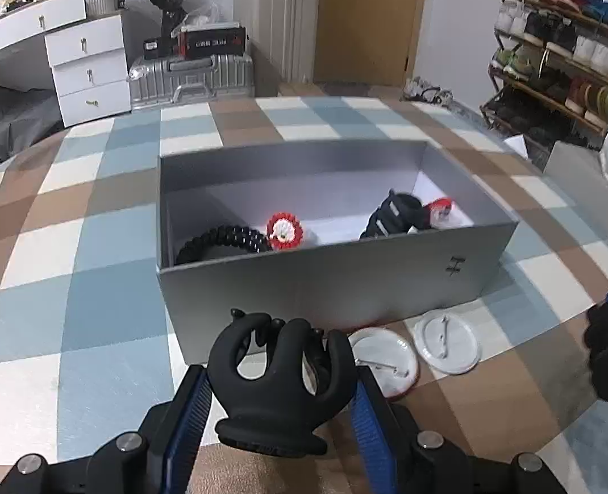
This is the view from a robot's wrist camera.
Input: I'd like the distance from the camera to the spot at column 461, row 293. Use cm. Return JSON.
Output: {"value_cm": 19.4}
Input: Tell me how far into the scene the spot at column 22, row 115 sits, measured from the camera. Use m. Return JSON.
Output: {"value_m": 1.174}
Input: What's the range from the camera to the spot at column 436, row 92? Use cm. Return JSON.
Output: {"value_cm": 183.0}
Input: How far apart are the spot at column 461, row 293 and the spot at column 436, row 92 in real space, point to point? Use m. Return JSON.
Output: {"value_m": 2.014}
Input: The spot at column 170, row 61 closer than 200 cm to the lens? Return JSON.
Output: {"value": true}
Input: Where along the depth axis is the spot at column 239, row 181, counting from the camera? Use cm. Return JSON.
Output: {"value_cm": 20.8}
